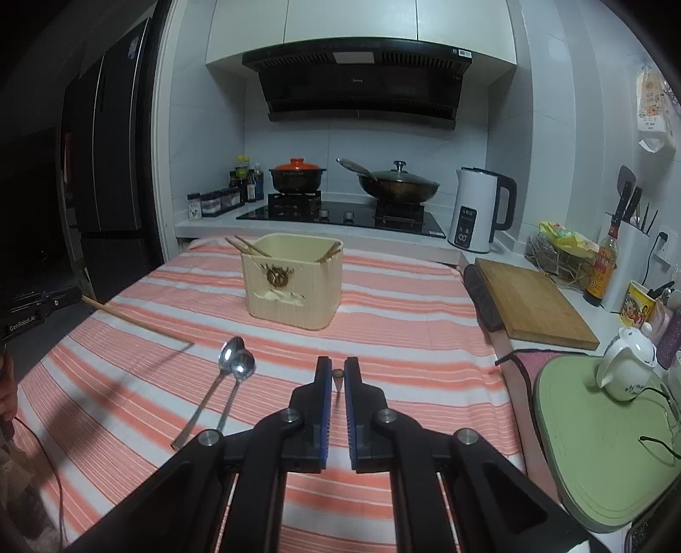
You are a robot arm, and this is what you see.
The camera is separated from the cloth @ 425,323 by 18.4 in.
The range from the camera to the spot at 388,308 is 20.4 in.
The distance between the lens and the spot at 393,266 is 27.5 in.
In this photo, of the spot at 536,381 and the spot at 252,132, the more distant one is the spot at 252,132.
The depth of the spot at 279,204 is 39.7 in.
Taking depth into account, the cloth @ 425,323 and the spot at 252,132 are 52.8 in apart.
